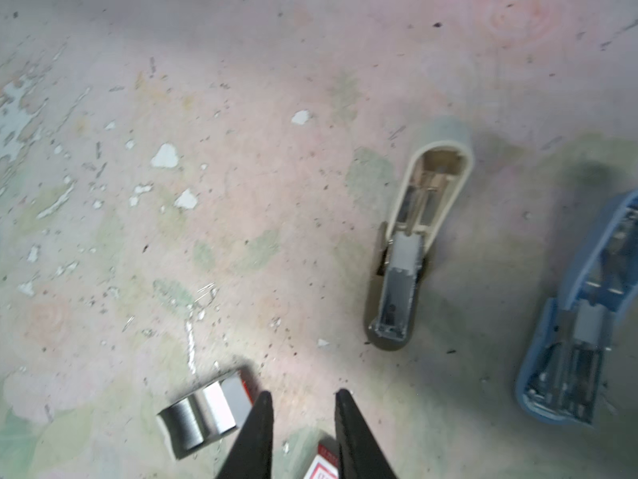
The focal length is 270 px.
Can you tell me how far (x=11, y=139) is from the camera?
0.669 ft

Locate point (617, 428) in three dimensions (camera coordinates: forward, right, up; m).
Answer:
(0.147, 0.155, -0.092)

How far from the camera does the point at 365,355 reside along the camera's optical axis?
0.161 metres

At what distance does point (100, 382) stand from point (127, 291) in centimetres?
6.1

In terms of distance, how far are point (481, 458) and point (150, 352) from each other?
209 mm

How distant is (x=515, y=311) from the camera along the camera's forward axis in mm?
158

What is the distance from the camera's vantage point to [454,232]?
166 mm

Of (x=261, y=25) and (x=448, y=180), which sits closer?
(x=448, y=180)

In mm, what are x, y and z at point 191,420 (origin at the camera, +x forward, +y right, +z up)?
(157, -79, -105)

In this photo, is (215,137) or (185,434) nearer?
(185,434)

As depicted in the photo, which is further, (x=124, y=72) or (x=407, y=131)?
(x=124, y=72)

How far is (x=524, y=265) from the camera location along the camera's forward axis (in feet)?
0.526

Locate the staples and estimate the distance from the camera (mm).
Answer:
(196, 414), 158 mm

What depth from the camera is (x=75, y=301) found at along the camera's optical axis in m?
0.182

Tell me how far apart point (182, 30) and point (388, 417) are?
0.934 feet

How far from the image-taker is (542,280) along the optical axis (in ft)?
0.521

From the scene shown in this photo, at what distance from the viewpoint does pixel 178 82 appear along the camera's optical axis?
0.195 meters

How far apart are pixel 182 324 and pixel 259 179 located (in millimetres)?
105
